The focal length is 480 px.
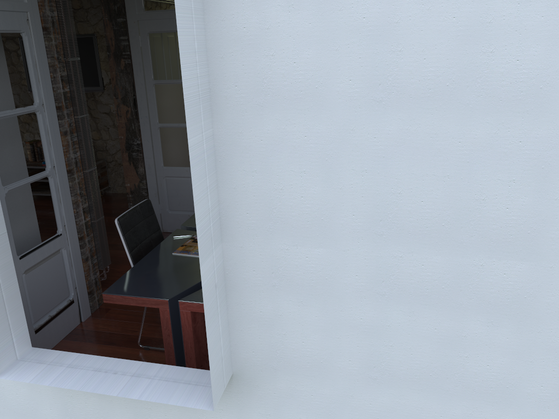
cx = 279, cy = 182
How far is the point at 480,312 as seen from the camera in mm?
1613

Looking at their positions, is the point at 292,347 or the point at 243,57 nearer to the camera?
the point at 243,57

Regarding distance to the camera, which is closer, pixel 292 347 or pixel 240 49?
pixel 240 49

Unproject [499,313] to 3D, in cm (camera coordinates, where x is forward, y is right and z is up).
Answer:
(160, 73, -44)

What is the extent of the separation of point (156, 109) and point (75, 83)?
149cm

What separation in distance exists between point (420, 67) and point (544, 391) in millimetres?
1172

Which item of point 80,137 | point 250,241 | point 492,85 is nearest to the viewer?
point 492,85

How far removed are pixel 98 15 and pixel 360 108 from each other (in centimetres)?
547

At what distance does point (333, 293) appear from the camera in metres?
1.72

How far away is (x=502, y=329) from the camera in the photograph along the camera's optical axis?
1.61 m

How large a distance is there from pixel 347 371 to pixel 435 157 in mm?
870

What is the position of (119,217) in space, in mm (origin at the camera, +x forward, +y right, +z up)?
(3055, -1009, -224)

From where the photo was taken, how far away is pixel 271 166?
164 cm

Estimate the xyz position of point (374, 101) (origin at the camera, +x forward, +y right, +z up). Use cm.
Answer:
(150, 29, 25)

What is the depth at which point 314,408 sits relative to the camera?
189cm

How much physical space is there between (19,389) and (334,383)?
1.50 meters

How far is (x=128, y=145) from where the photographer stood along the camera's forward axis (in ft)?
16.6

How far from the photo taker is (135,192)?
5.20 meters

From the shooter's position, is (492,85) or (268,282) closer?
(492,85)

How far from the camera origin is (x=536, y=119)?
1.40m

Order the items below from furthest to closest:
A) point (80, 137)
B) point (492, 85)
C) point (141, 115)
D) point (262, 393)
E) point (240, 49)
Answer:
1. point (141, 115)
2. point (80, 137)
3. point (262, 393)
4. point (240, 49)
5. point (492, 85)

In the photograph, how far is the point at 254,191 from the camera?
1682 mm

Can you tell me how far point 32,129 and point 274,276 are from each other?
613 centimetres
